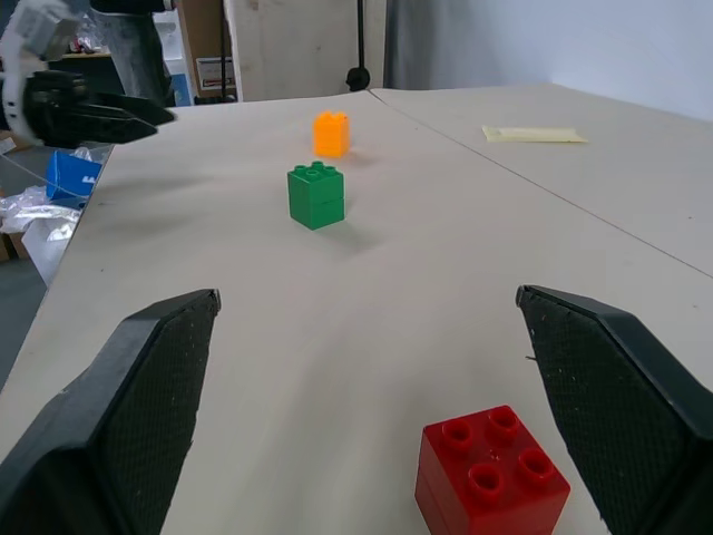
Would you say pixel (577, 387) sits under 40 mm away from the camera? no
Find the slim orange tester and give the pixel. no slim orange tester visible
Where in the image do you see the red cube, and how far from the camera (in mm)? (490, 472), 122 mm
